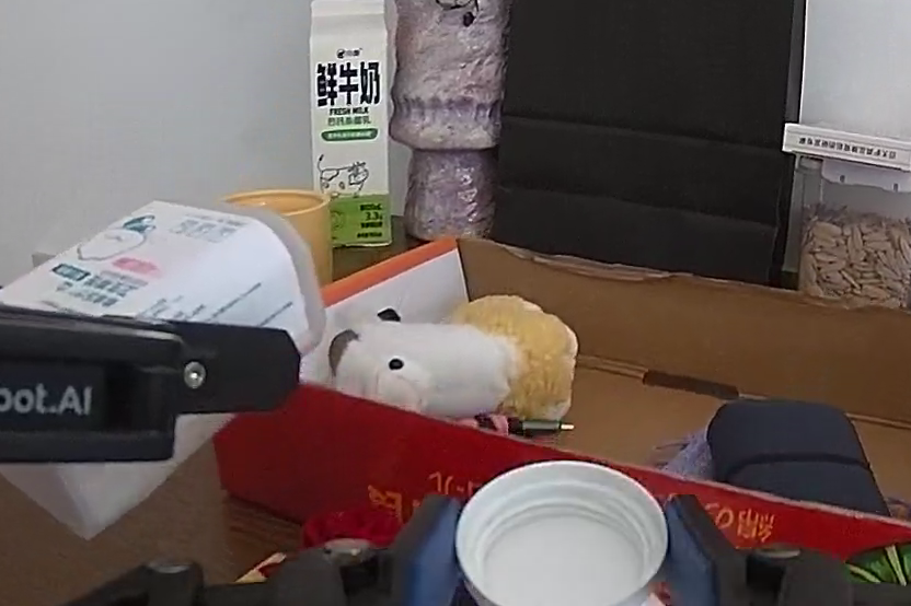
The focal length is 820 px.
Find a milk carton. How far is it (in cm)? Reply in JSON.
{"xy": [350, 43], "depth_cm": 69.0}
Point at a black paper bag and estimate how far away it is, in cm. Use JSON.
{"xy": [655, 57], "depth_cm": 64.9}
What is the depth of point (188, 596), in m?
0.081
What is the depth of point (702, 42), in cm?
62.9
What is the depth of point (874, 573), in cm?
23.5
